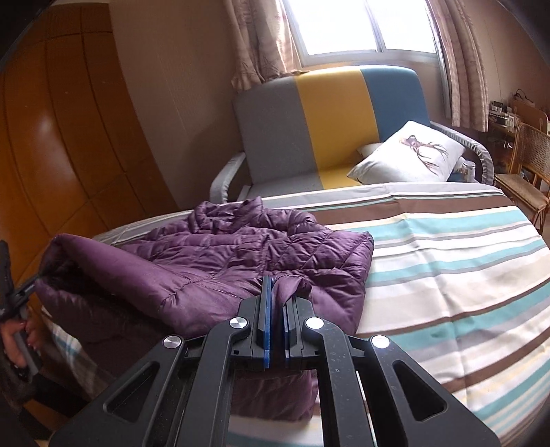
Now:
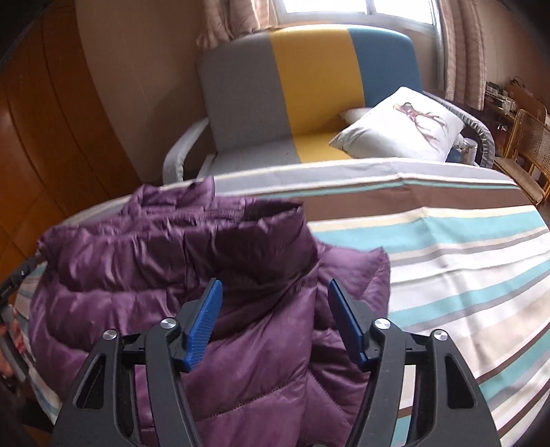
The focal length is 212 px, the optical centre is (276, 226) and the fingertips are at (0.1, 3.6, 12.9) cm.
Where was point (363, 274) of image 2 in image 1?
[353, 241]
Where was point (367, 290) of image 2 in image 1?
[356, 248]
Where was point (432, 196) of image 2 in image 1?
[414, 205]
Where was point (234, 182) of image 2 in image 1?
[274, 202]
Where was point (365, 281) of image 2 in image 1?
[354, 245]
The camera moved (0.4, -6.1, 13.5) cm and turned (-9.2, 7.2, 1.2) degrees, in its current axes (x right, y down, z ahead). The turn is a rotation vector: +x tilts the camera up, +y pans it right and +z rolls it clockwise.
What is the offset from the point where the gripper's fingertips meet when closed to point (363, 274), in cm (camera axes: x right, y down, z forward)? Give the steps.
In image 1: (353, 241)
Lens distortion: small
Without the rotation = (353, 241) rotated by (9.2, -7.2, -1.2) degrees = (324, 206)
Parallax in y = 206 - 274 = -68 px
Pixels from centre = 206 - 226 = -20 px
Depth = (focal length × move down - pixels from centre × move ahead) / parallax = (212 × (-6.1) - (-20) × 13.5) / (-68) = (-1293.2 - (-270)) / (-68) = -1023.2 / (-68) = 15.0 cm
Right of the camera ≈ 6.7 cm
Down from the camera ≈ 3.7 cm
Offset = (right, down, depth) - fingertips = (6.7, 3.7, 15.0) - (0.1, 3.6, 12.9) = (6.6, 0.1, 2.1) cm
Would closing now pinch that exact spot? no
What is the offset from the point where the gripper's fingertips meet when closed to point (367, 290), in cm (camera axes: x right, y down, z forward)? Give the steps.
In image 1: (356, 248)
Lens distortion: noticeable, but triangulation still works here
Without the rotation = (356, 248) rotated by (9.2, -7.2, -1.2) degrees = (327, 212)
Parallax in y = 212 - 290 = -78 px
Pixels from centre = 212 - 226 = -14 px
Depth = (focal length × move down - pixels from centre × move ahead) / parallax = (212 × (-6.1) - (-14) × 13.5) / (-78) = (-1293.2 - (-189)) / (-78) = -1104.2 / (-78) = 14.2 cm
Right of the camera ≈ 6.7 cm
Down from the camera ≈ 4.7 cm
Offset = (right, down, depth) - fingertips = (6.7, 4.7, 14.2) - (0.1, 3.6, 12.9) = (6.6, 1.1, 1.3) cm
Would closing now pinch that exact spot? no
